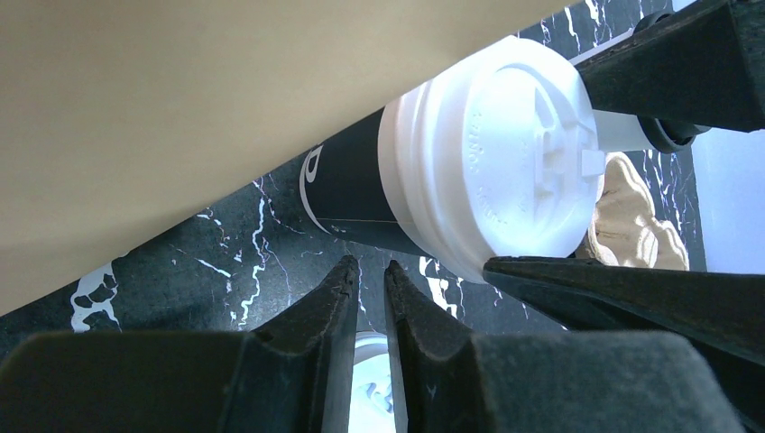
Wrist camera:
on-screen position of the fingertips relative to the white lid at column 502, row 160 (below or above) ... below
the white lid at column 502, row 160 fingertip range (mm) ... 62
